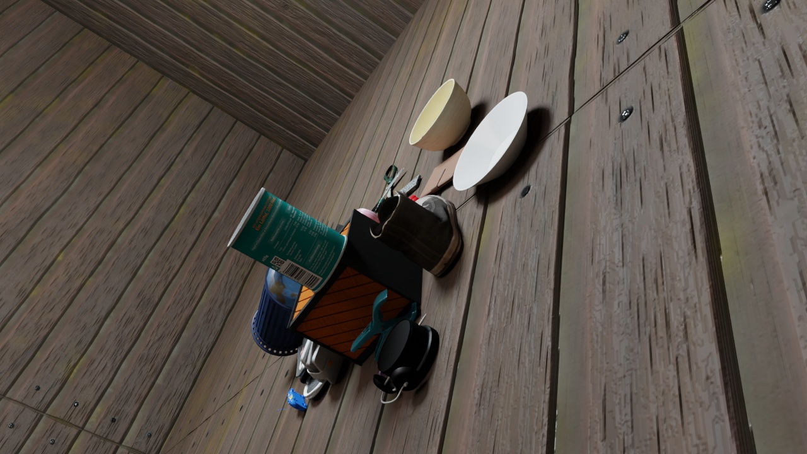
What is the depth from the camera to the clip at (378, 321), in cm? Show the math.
Edges: (386, 289), (354, 351)
Actual span across the view ≈ 10.6 cm
Span in the image = √((386 − 354)² + (351 − 289)²) = 70 px
Focal length ≈ 580 px
Depth = focal length × actual span ÷ span in the image = 580 × 10.6 ÷ 70 = 87.8 cm
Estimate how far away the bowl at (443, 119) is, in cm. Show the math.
Edges: (456, 81), (411, 145)
Actual span across the view ≈ 15.6 cm
Span in the image = √((456 − 411)² + (145 − 81)²) = 78 px
Depth = focal length × actual span ÷ span in the image = 580 × 15.6 ÷ 78 = 116.0 cm
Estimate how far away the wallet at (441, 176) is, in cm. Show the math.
Edges: (462, 148), (420, 197)
Actual span across the view ≈ 12.3 cm
Span in the image = √((462 − 420)² + (197 − 148)²) = 65 px
Depth = focal length × actual span ÷ span in the image = 580 × 12.3 ÷ 65 = 109.8 cm
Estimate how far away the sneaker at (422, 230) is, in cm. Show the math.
Edges: (381, 202), (461, 253)
Actual span across the view ≈ 15.3 cm
Span in the image = √((461 − 381)² + (253 − 202)²) = 95 px
Depth = focal length × actual span ÷ span in the image = 580 × 15.3 ÷ 95 = 93.4 cm
